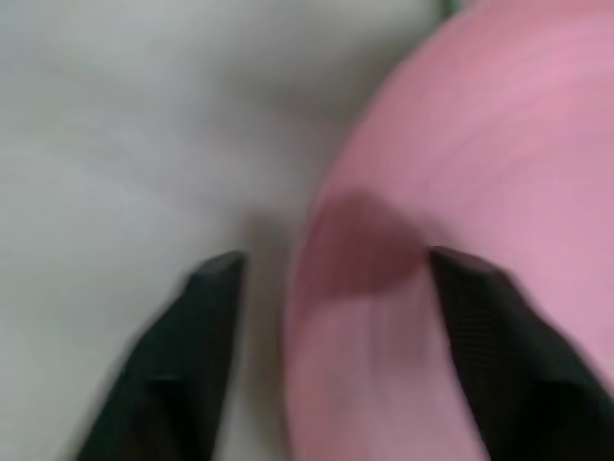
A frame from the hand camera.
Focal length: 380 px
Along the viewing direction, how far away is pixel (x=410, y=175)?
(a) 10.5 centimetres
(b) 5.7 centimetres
(a)

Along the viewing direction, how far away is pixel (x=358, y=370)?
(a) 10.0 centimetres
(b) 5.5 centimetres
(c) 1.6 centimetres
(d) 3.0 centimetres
(a)

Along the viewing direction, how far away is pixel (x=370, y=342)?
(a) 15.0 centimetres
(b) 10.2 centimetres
(b)

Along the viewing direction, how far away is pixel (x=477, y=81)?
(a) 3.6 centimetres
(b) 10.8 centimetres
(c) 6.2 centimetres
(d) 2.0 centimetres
(b)

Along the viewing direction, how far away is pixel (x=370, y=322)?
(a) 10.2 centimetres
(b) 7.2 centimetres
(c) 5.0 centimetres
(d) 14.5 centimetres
(a)

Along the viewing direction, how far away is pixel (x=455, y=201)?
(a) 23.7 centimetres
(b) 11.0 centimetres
(b)

